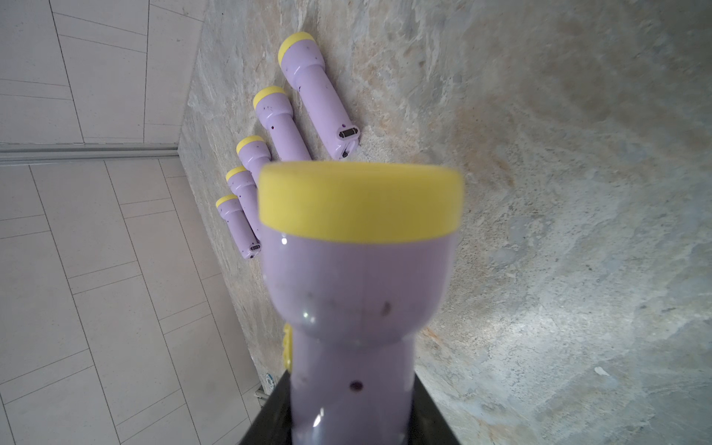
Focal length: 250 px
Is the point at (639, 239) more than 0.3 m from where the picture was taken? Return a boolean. false
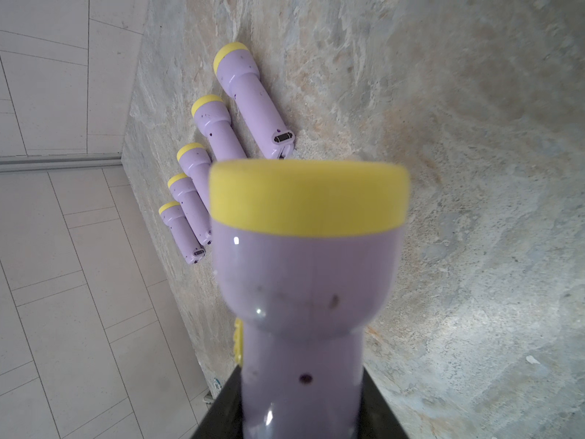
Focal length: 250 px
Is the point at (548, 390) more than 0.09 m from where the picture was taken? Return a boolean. true
